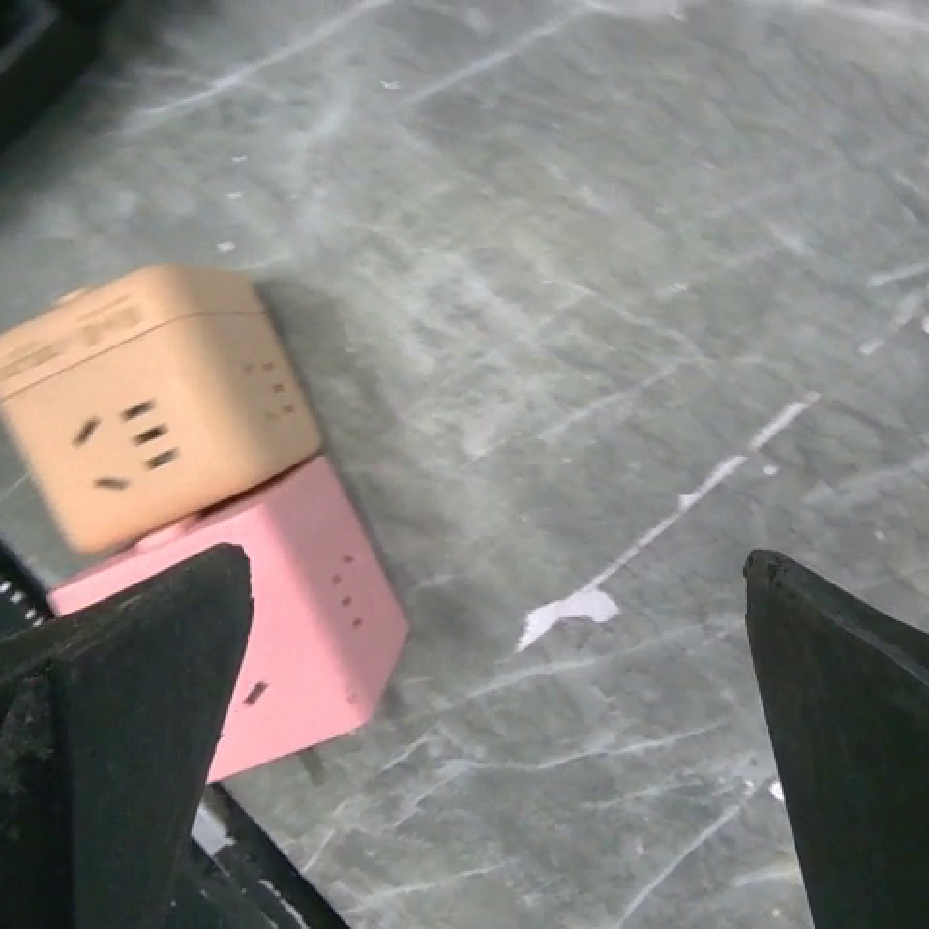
- Out of the beige cube socket at 144,388 and the pink cube socket at 331,628, which is closer to the end effector?
- The pink cube socket.
